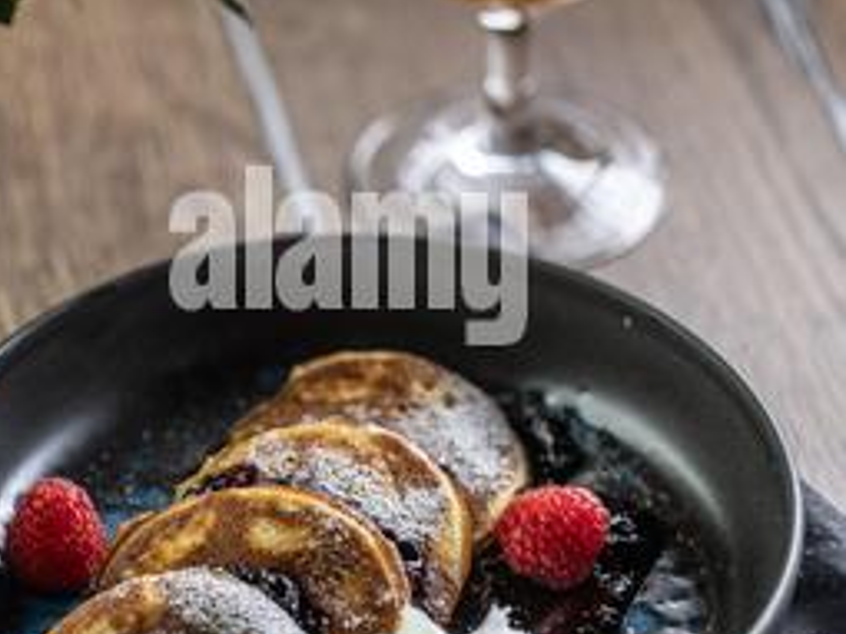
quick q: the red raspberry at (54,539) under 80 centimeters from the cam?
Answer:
No
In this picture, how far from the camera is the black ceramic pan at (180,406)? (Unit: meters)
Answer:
1.023 meters
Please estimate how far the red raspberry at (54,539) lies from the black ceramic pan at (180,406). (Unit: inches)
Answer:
3.3 inches
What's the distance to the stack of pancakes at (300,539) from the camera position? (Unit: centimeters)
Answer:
90.9 centimeters
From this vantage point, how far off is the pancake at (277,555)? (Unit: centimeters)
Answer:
90.9 centimeters
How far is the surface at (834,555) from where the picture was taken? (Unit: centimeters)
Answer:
96.7 centimeters
